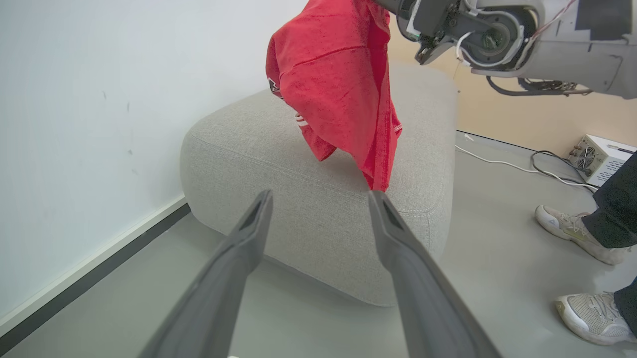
Prompt: how far apart the seat at (299, 199) and pixel (537, 198)
Answer in centimeters. Round it.
Response: around 102 cm

Prompt: Taking 60 cm as the threshold, is the garment at (339, 89) beyond it from the camera?
Response: no

Prompt: Tell me if pixel (572, 165) is farther away than pixel (208, 221).
Response: yes

